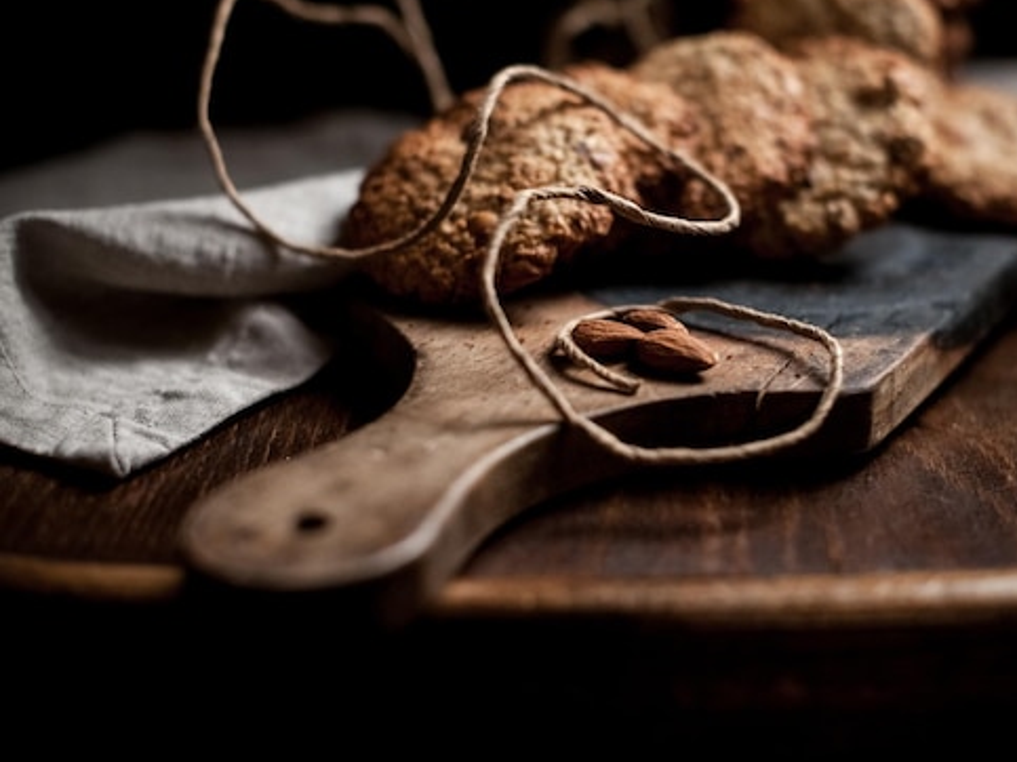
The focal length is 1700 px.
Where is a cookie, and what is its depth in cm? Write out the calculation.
Pixel: (502, 173)
Opposite edges: (363, 266), (683, 102)
Size in pixels = √((683 - 363)² + (266 - 102)²) = 360 px
Actual size ≈ 9.0 cm
Distance = focal length · actual size / size in pixels = 1700 · 9.0 / 360 = 42.5 cm
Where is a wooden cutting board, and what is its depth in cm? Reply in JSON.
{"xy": [527, 445], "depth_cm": 36.1}
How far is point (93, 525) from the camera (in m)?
0.361
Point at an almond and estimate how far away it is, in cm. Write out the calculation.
Pixel: (674, 352)
Opposite edges: (634, 346), (716, 358)
Size in pixels = √((716 - 634)² + (358 - 346)²) = 83 px
Actual size ≈ 1.9 cm
Distance = focal length · actual size / size in pixels = 1700 · 1.9 / 83 = 38.9 cm
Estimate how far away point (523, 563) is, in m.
0.351
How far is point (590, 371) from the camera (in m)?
0.391
